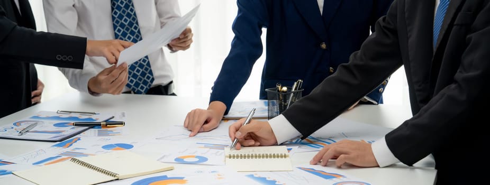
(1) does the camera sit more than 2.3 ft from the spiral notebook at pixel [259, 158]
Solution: Yep
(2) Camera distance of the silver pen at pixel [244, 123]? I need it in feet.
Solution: Roughly 5.5 ft.
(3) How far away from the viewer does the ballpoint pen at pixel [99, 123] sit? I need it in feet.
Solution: That's 5.9 ft.
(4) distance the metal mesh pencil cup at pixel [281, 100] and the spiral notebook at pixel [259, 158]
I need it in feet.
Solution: My estimate is 1.0 ft.
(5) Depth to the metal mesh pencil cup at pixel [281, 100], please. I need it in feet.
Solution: I'd estimate 5.9 ft.
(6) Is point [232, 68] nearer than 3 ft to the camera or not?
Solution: Nope
